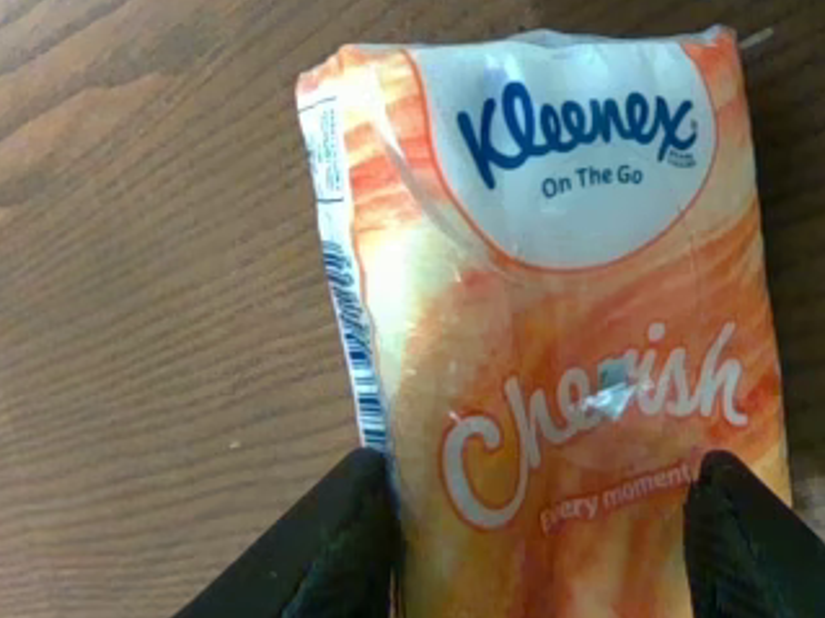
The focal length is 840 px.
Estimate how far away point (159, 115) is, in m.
0.20
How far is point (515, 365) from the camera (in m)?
0.09
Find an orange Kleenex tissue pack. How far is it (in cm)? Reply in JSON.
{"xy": [534, 159], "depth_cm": 8.7}
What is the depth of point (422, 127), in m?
0.08
